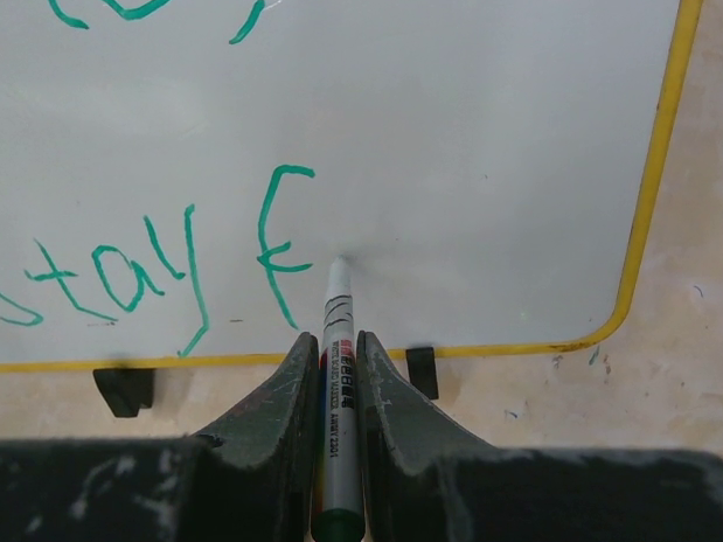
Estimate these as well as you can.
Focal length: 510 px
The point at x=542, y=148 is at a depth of 7.1 inches.
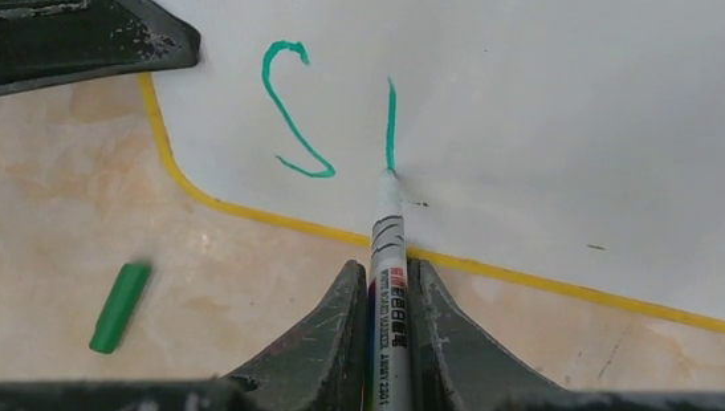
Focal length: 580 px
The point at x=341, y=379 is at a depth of 3.1 inches.
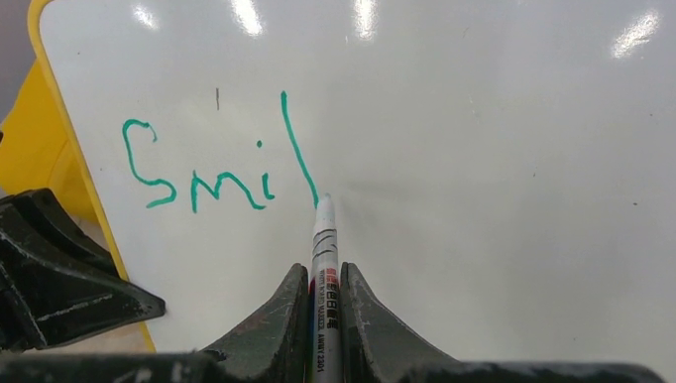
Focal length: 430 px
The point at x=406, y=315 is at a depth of 9.5 inches.
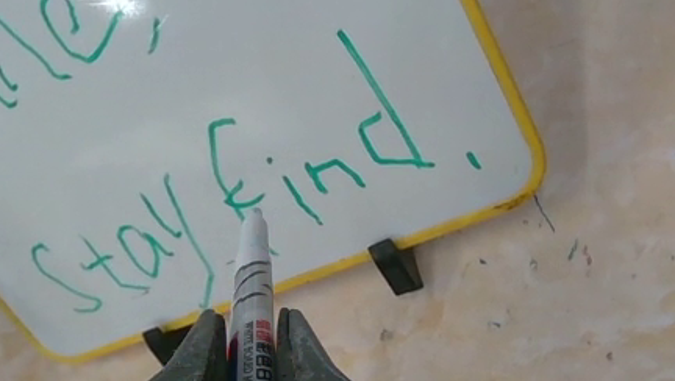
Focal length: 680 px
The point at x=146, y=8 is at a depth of 12.5 inches.
